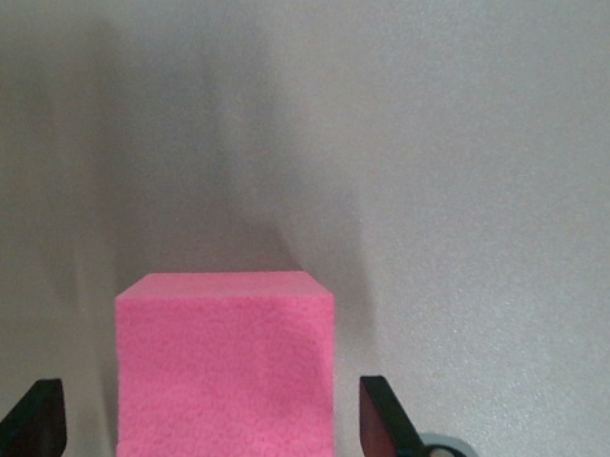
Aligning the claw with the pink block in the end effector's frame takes 0 cm to the right and 2 cm up.
